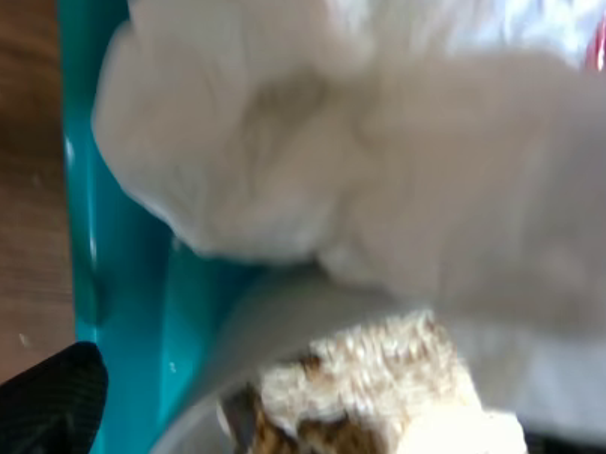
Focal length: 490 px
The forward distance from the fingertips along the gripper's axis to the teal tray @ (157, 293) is 2 cm.
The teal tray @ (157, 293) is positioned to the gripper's left.
